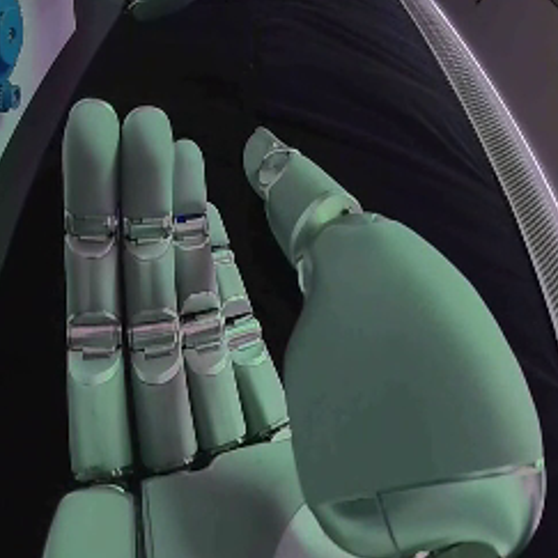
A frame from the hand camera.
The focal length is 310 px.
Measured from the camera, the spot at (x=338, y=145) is 97.1 centimetres away.
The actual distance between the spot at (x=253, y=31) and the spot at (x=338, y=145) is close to 57.9 centimetres.
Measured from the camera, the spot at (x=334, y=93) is 109.9 centimetres away.
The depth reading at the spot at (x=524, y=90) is 115.2 centimetres.
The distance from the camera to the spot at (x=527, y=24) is 109.3 centimetres.
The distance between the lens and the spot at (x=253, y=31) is 111.7 centimetres.
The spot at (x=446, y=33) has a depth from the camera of 166.5 centimetres.
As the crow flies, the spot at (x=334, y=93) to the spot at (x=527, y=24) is 122.9 centimetres.
